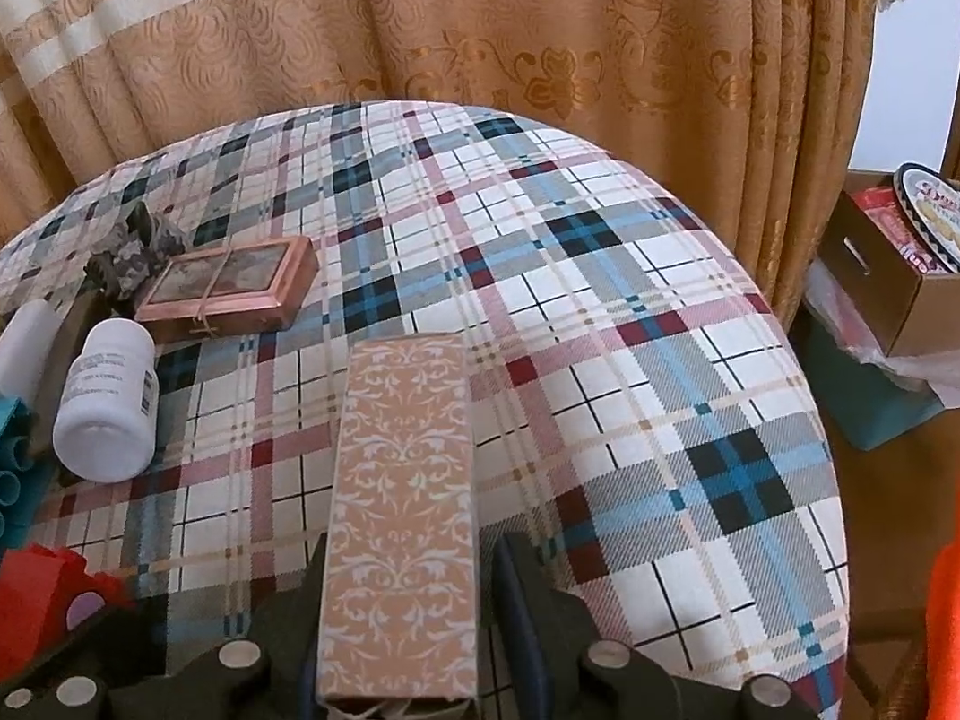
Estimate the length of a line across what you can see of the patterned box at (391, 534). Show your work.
Actual size ~ 2.5 cm
Edge pixels: (328, 534), (476, 536)
Size in pixels = sqrt((476 - 328)**2 + (536 - 534)**2) = 148 px
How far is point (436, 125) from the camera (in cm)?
27.8
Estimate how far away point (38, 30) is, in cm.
31.5
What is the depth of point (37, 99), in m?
0.368
